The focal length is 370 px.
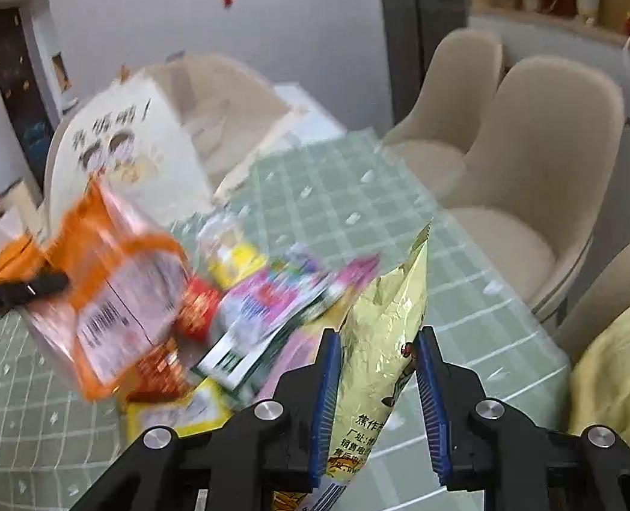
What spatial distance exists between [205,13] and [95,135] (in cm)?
146.6

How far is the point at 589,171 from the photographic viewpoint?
2.058 feet

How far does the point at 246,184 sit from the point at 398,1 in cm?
153.6

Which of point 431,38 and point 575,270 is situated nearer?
point 575,270

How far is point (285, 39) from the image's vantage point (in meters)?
1.80

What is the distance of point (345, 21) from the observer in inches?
70.25

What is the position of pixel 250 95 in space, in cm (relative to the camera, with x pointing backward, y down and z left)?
(-82.4, -37.9, 16.5)

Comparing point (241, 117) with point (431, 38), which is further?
point (431, 38)

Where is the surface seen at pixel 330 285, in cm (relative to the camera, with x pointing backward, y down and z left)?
(-37.3, 3.0, -1.5)

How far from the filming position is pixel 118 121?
59.2 centimetres

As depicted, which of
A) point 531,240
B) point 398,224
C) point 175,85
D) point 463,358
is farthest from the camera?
point 531,240

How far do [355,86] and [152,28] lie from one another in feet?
4.08

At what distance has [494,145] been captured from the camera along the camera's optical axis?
888mm

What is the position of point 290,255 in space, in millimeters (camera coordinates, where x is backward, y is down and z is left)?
(-399, 0, 26)

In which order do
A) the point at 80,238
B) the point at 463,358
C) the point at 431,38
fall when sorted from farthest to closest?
1. the point at 431,38
2. the point at 463,358
3. the point at 80,238

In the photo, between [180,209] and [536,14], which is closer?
[180,209]

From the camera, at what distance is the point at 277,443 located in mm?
72

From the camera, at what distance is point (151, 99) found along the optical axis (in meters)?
0.60

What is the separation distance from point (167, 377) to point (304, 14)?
1988 mm

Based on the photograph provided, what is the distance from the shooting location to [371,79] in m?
2.03

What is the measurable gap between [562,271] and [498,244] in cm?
22.3

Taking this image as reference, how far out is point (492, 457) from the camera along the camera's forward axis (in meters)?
0.06

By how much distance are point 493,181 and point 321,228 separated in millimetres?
671
